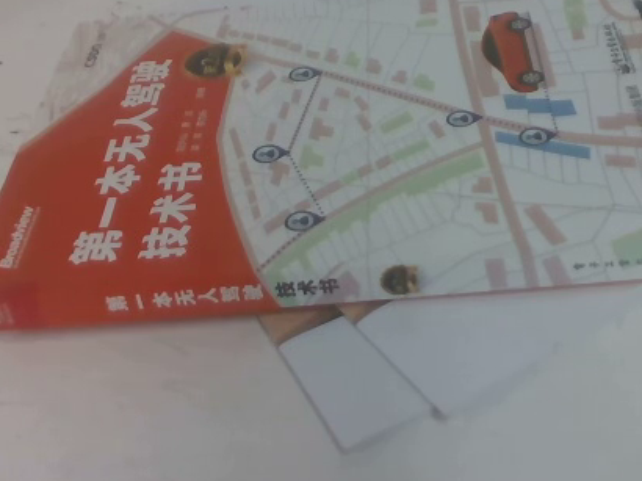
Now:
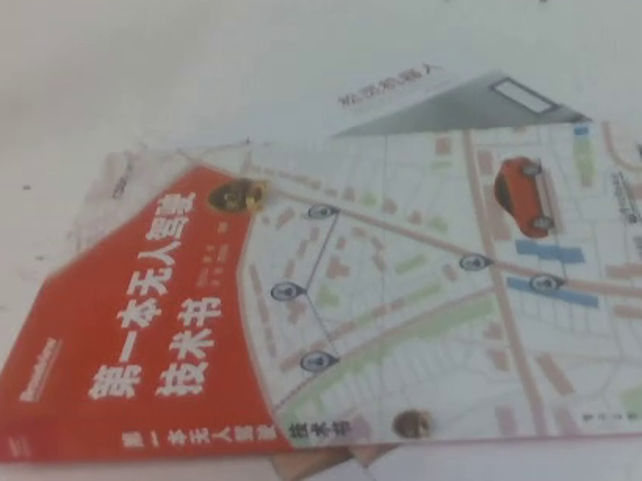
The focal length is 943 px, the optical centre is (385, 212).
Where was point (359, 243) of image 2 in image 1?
[342, 104]
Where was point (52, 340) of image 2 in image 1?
[29, 209]
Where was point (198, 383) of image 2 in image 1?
[181, 245]
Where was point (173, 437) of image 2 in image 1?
[158, 300]
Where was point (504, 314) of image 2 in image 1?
[493, 168]
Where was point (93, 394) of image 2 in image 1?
[73, 259]
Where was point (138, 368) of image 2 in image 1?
[119, 233]
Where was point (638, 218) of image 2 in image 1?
[631, 68]
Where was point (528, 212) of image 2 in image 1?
[517, 67]
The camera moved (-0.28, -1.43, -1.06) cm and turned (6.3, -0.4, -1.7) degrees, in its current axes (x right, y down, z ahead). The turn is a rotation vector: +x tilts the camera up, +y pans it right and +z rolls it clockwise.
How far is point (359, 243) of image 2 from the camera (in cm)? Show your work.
Same point in image 1: (342, 104)
Lens distortion: small
Without the rotation = (342, 104) rotated by (-6.3, 0.4, 1.7) degrees = (351, 207)
Parallax in y = 207 - 243 = -36 px
Pixels from centre = 207 - 212 = -5 px
Depth = (focal length * move down - pixels from centre * move ahead) / parallax = (943 * (-1.43) - (-5) * (-1.06)) / (-36) = (-1348.49 - 5.3) / (-36) = -1353.79 / (-36) = 37.6 cm
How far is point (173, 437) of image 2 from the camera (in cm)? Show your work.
Same point in image 1: (158, 300)
Lens distortion: small
Without the rotation = (158, 300) rotated by (-6.3, 0.4, 1.7) degrees = (157, 399)
Parallax in y = 399 - 437 = -38 px
Pixels from centre = 399 - 212 = 187 px
Depth = (focal length * move down - pixels from centre * move ahead) / parallax = (943 * (-1.43) - 187 * (-1.06)) / (-38) = (-1348.49 - (-198.22)) / (-38) = -1150.27 / (-38) = 30.3 cm
